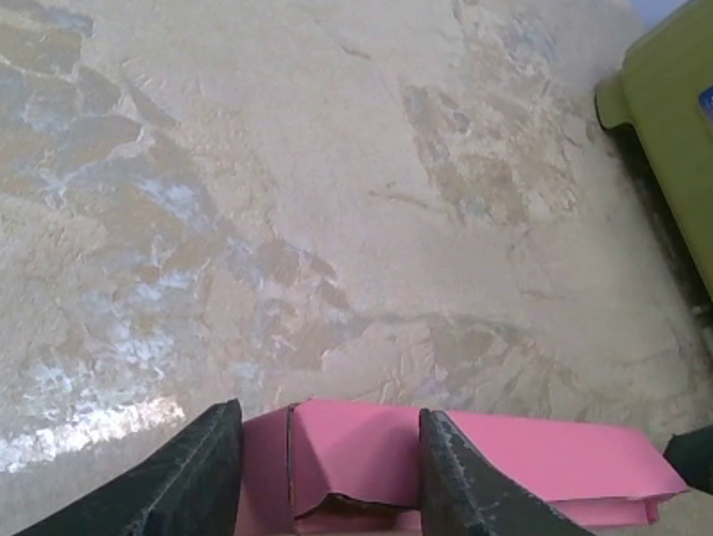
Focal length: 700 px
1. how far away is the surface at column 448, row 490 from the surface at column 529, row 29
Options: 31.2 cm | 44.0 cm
44.0 cm
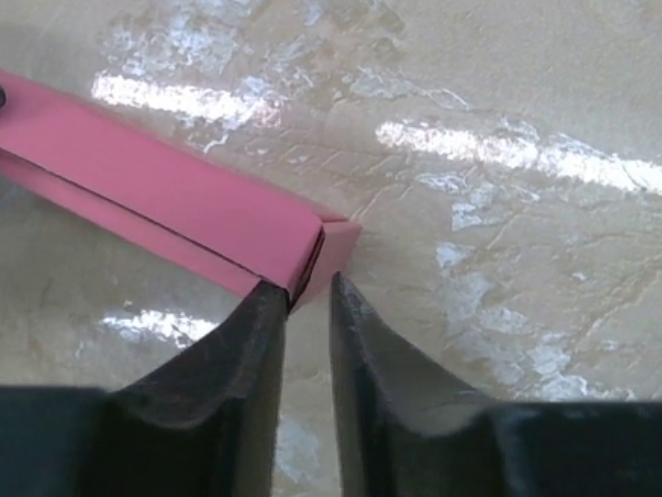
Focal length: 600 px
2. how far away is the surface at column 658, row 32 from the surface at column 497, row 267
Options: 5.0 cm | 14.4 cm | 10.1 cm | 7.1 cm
10.1 cm
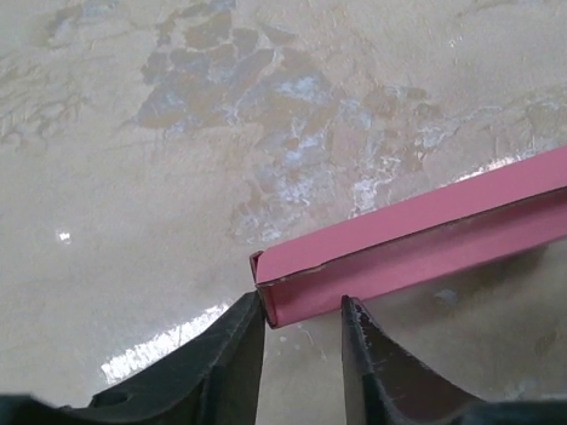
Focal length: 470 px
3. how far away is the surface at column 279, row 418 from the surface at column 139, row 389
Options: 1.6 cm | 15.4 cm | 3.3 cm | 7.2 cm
15.4 cm
